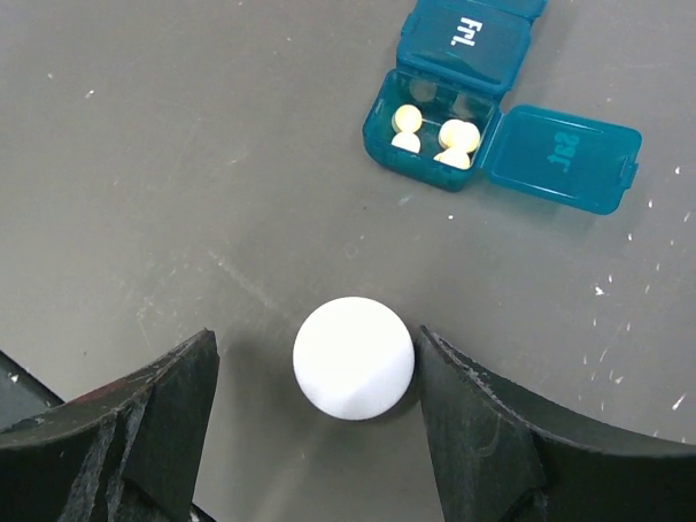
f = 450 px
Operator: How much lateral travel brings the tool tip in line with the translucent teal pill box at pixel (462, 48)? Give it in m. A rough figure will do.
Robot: Probably 0.05 metres to the right.
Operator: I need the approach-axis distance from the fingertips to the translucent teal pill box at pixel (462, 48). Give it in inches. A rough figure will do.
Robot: Roughly 3 inches ahead of the tips.
